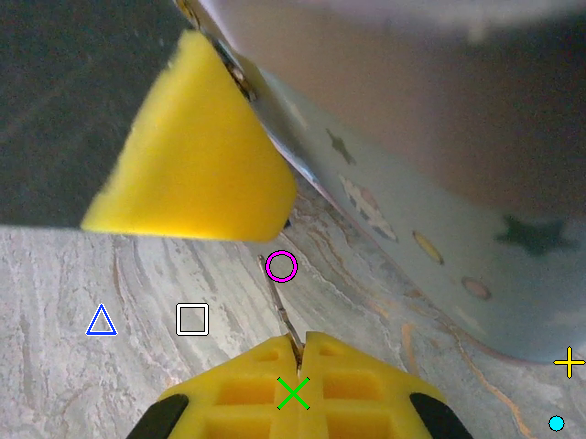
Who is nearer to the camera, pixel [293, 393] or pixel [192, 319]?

pixel [293, 393]

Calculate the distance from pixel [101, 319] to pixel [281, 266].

3.5 inches

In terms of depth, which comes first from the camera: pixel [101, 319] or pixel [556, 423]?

pixel [556, 423]

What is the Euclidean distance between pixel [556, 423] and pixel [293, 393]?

3.2 inches

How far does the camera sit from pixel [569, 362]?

3.9 inches

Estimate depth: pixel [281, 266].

5.5 inches

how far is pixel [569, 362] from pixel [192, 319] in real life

5.0 inches

